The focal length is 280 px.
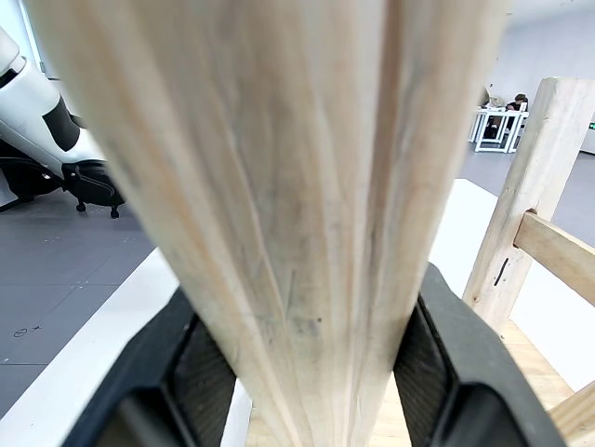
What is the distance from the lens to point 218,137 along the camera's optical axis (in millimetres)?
43

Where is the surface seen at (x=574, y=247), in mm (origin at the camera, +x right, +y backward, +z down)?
(141, -150, 5)

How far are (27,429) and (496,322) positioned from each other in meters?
0.35

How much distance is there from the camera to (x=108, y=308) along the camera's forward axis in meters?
0.29

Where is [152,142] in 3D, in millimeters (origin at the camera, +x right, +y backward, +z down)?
(-23, -42, -14)

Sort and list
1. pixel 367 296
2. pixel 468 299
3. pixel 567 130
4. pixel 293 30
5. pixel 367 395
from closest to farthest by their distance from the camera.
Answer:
pixel 293 30
pixel 367 296
pixel 367 395
pixel 567 130
pixel 468 299

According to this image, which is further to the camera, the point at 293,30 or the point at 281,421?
the point at 281,421

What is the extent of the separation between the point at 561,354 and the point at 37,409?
1.404 ft

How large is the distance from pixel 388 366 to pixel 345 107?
2.49 inches

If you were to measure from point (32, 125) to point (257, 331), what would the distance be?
318 mm

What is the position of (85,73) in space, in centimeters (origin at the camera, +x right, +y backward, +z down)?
(-3.0, -3.7, -2.2)

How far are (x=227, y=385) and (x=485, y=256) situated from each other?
0.20 metres

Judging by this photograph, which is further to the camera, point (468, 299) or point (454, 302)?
point (468, 299)

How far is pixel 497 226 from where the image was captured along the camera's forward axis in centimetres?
19.4

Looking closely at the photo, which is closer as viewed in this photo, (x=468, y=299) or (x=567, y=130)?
(x=567, y=130)

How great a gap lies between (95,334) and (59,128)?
0.19m

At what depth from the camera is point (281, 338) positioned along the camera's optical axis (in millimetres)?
62

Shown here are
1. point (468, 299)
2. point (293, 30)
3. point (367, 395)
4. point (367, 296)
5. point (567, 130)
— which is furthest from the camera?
point (468, 299)

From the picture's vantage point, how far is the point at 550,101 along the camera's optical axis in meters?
0.15

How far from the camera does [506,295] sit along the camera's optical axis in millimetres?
216

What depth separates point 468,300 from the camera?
22.2 cm

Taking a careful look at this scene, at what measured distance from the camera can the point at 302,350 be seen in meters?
0.06

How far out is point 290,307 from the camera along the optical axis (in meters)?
0.06
